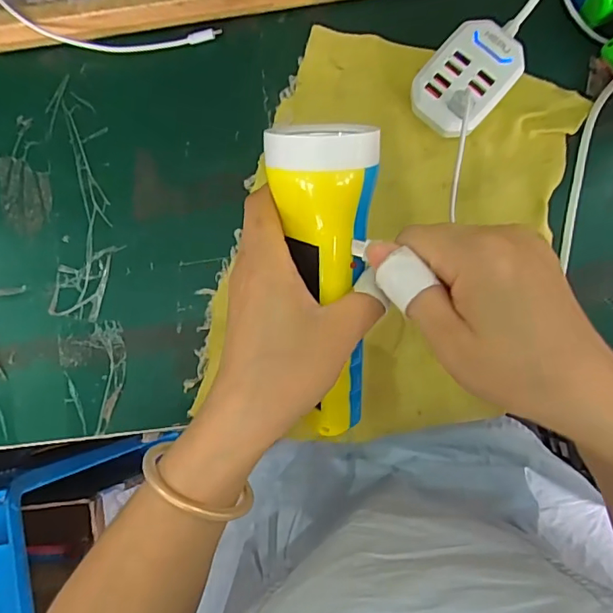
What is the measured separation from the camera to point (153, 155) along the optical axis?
1.213 ft

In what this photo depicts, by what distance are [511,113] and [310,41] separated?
0.152 meters

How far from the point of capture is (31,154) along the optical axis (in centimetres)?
37.9

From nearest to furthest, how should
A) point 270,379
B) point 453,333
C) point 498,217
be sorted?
point 453,333
point 270,379
point 498,217

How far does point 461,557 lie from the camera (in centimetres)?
28.0

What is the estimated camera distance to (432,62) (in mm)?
337

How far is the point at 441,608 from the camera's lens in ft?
0.767

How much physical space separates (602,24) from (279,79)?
22.3cm

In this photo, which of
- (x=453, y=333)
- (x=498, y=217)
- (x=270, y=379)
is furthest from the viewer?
(x=498, y=217)

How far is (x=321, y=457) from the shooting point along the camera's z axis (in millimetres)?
435

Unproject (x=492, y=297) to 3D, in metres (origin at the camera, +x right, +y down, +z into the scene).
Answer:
(0.072, -0.003, 0.196)

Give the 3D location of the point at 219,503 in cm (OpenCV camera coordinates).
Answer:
(-4.4, 9.9, 25.4)

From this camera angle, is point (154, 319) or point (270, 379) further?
point (154, 319)

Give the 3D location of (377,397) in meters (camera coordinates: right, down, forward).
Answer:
(0.049, 0.063, 0.349)

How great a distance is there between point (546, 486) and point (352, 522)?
187mm

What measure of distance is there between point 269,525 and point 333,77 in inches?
12.98

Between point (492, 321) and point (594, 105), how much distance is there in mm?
246

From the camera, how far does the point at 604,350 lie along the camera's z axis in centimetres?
20.7

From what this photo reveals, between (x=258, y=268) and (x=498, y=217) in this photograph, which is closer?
(x=258, y=268)

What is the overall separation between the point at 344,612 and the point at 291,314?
5.55 inches

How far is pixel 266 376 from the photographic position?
0.756 ft

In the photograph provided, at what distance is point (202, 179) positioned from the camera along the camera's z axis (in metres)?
0.367

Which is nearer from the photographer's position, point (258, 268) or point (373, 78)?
point (258, 268)
